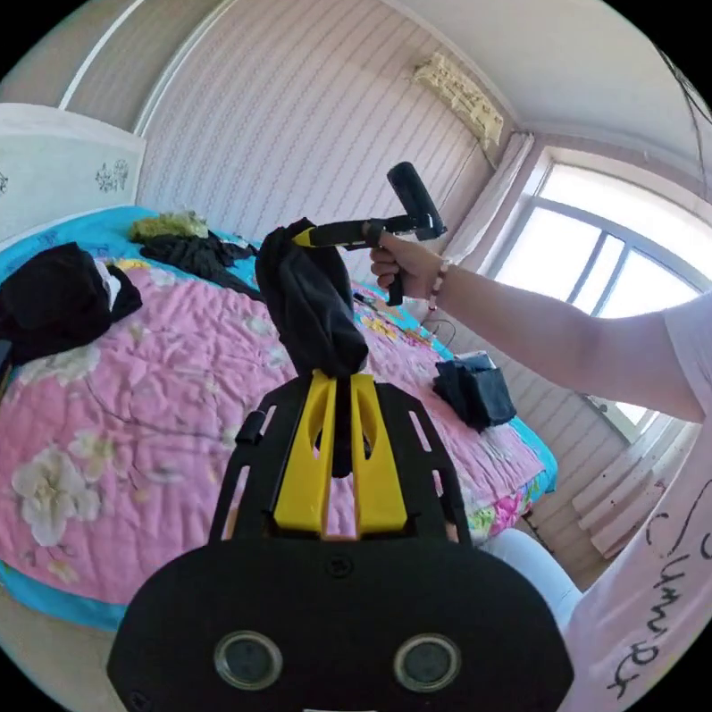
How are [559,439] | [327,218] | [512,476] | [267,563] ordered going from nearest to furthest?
[267,563] → [512,476] → [559,439] → [327,218]

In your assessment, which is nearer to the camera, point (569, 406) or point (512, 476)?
point (512, 476)

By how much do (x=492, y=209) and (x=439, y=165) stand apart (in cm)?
89.5

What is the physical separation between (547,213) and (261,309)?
374.6 cm

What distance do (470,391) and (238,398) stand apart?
1033mm

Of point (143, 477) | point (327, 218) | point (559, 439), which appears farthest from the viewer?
point (327, 218)

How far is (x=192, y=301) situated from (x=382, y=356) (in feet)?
3.070

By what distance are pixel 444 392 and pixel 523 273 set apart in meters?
2.595

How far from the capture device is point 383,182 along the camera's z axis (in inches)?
100.89

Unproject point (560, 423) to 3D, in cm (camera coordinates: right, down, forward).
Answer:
(202.0, 63.7, 193.2)

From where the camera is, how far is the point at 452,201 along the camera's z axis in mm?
2992

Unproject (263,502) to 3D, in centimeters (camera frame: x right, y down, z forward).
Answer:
(-2.6, 4.1, 6.0)

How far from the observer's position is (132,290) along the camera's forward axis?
23.96 inches

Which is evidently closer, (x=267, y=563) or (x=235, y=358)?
(x=267, y=563)

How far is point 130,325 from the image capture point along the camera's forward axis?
575 mm

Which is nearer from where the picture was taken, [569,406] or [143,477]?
[143,477]

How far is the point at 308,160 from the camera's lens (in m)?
2.181

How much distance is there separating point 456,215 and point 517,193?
0.951m

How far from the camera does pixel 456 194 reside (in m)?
2.943

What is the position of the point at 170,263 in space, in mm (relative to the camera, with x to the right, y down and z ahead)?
(-952, -487, 1036)

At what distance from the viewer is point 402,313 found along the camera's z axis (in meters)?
2.630

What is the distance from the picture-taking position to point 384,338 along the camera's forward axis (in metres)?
1.672

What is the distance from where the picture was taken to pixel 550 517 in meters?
1.727
